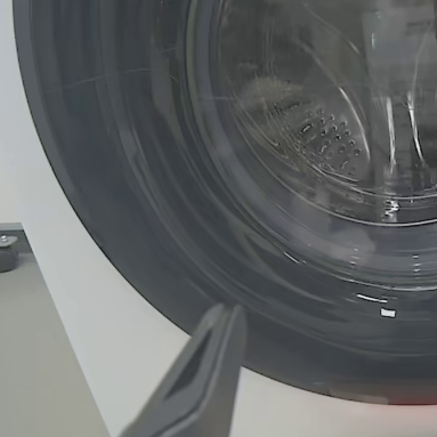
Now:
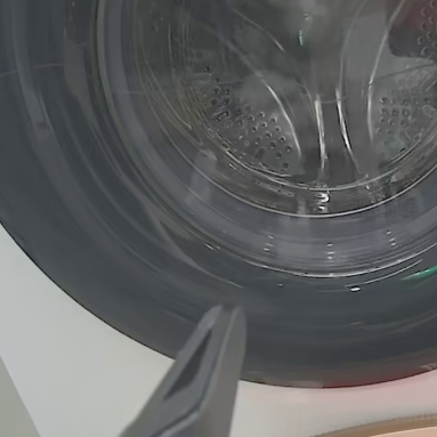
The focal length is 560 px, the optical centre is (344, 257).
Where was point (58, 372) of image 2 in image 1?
[128, 372]
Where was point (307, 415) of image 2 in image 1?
[375, 431]
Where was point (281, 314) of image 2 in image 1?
[355, 326]
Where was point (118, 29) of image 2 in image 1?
[204, 31]
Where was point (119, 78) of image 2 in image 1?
[203, 81]
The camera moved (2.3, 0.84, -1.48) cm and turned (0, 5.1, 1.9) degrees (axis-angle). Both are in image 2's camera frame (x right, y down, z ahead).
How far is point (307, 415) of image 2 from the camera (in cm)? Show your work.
In image 1: (375, 431)
Lens distortion: small
Corrected for the turn = (375, 431) rotated by (0, -5.1, -1.9) degrees = (331, 430)
Shift in x = 331 - 307 = 24 px
Pixels from centre = 331 - 344 = -13 px
Depth = (focal length * move right - pixels from centre * move ahead) / shift = (560 * 2.3 - (-13) * (-1.48)) / 24 = (1288 - 19.24) / 24 = 1268.76 / 24 = 52.9 cm
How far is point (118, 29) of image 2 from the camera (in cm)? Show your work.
In image 1: (204, 31)
Lens distortion: too large to triangulate
Estimated depth ~ 38.1 cm
